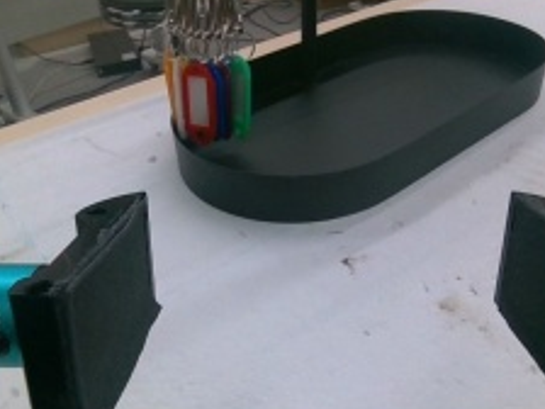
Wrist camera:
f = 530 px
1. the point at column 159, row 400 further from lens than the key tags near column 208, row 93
Nope.
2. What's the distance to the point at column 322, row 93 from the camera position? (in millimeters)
405 mm from the camera.
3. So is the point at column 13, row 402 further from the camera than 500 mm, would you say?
Nope.
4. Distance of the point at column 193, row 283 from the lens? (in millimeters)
Depth: 250 mm.
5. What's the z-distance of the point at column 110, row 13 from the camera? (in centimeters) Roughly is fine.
It's 112 cm away.
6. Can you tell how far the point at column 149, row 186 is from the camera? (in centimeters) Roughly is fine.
The point at column 149, row 186 sits about 32 cm away.
